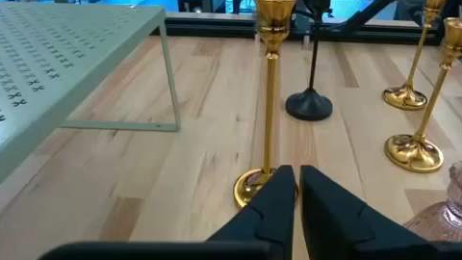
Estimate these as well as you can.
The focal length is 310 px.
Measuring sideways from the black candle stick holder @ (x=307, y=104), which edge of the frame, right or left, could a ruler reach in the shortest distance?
right

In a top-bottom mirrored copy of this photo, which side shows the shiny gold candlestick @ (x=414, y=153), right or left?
right

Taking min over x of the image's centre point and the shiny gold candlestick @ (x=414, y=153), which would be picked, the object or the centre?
the centre

